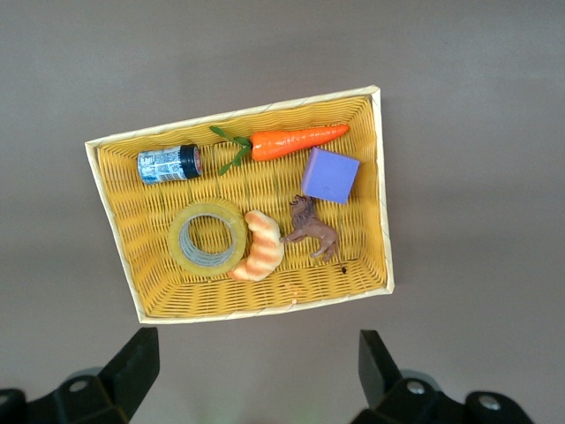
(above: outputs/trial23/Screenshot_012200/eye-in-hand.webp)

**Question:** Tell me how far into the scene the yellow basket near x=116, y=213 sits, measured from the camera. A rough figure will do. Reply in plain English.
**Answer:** In this image, the depth of the yellow basket near x=116, y=213 is roughly 482 millimetres.

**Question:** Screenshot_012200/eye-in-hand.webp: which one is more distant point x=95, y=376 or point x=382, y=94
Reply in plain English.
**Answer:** For point x=95, y=376 versus point x=382, y=94, the deeper object is point x=382, y=94.

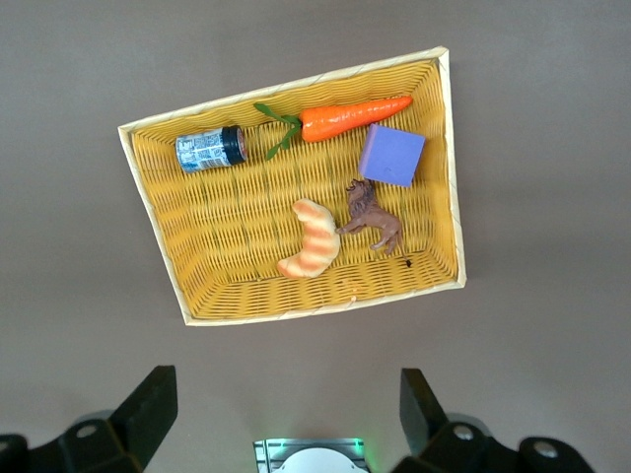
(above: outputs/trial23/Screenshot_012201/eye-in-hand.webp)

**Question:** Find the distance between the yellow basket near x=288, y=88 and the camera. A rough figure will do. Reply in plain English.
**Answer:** The yellow basket near x=288, y=88 lies at roughly 429 millimetres from the camera.

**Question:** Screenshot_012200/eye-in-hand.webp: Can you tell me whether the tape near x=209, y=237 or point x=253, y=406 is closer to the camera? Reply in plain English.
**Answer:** Comparing how far the tape near x=209, y=237 and point x=253, y=406 are from the camera, the nearer is the tape near x=209, y=237.

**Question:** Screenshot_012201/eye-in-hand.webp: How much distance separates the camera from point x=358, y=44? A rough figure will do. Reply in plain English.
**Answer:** The distance between the lens and point x=358, y=44 is 471 millimetres.

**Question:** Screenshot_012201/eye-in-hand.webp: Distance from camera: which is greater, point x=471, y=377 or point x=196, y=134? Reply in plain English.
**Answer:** Comparing point x=471, y=377 with point x=196, y=134, the object at greater depth is point x=471, y=377.

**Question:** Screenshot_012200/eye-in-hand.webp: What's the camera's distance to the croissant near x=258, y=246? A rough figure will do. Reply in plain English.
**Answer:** Relative to the camera, the croissant near x=258, y=246 sits at a depth of 512 millimetres.

